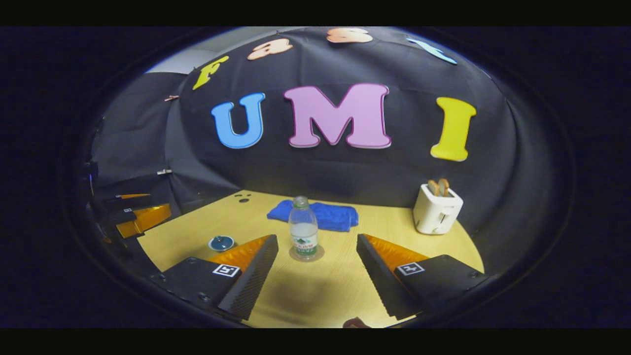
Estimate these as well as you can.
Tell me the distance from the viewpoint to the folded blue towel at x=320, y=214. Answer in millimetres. It's roughly 568 mm from the lens.
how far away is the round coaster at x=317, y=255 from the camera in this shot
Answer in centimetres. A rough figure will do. Approximately 40 cm.
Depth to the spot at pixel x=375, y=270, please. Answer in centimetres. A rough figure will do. 9 cm.
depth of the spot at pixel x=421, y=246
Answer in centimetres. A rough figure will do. Depth: 38 cm.
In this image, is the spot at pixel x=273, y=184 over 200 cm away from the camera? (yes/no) No.
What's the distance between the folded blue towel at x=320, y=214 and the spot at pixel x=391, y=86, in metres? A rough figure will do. That's roughly 0.56 m.
